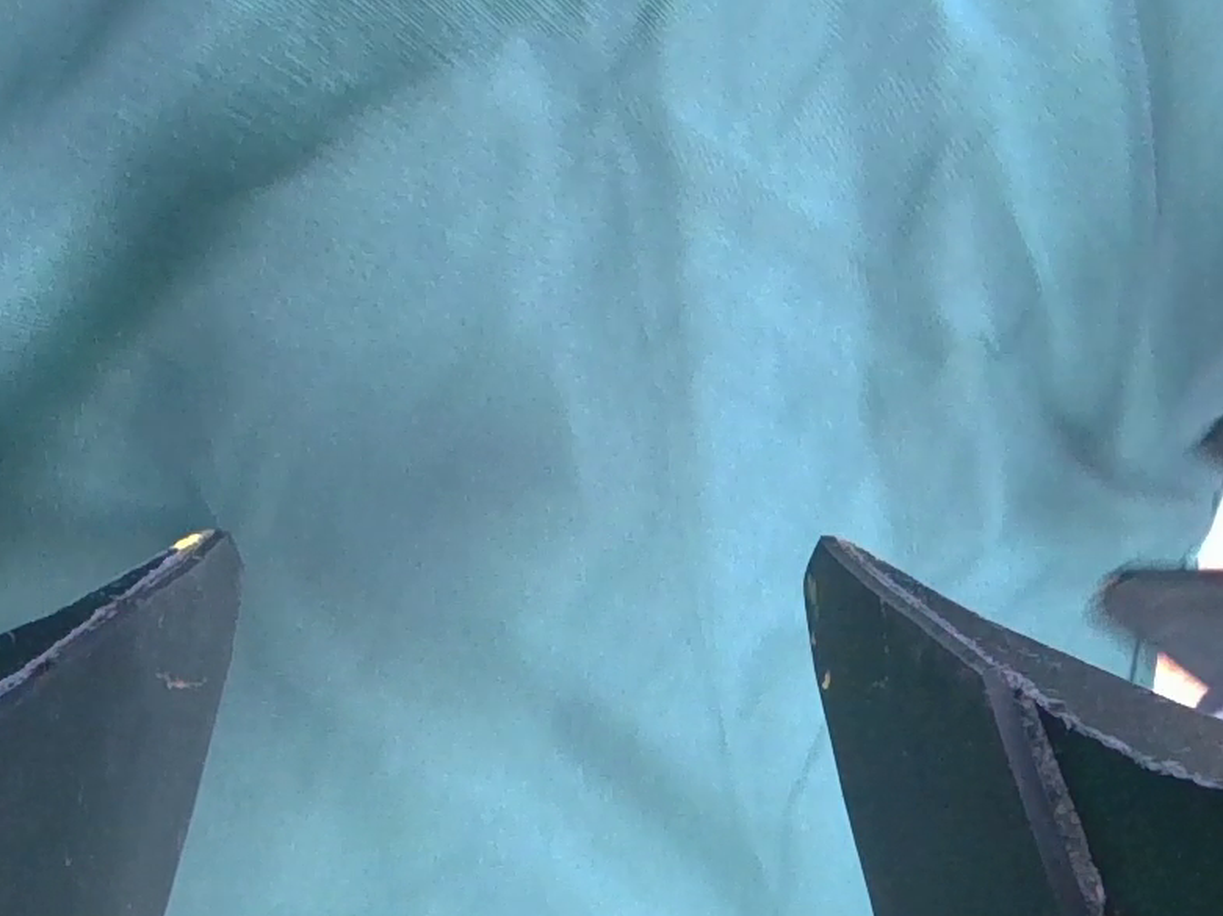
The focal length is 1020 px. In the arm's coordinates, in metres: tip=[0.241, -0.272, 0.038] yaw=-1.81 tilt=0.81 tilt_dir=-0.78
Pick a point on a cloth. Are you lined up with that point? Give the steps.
Cloth: pixel (536, 232)
Going straight down, the gripper lands at: (438, 512)
Offset right in the picture ≈ 0.018 m
Offset up in the picture ≈ 0.048 m
Picture right, in the arm's axes = (cos(yaw), sin(yaw)) = (cos(-1.81), sin(-1.81)) = (-0.237, -0.972)
Picture up, in the arm's axes = (-sin(yaw), cos(yaw)) = (0.972, -0.237)
Move = offset right × picture right + offset up × picture up = 0.018 × (-0.237, -0.972) + 0.048 × (0.972, -0.237) = (0.042, -0.029) m
New position = tip + move = (0.241, -0.272) + (0.042, -0.029) = (0.283, -0.301) m
Distance to move = √(0.042² + (-0.029)²) = 0.051 m
Lined up (within 0.02 m)? 0.051 ≥ 0.02, so no
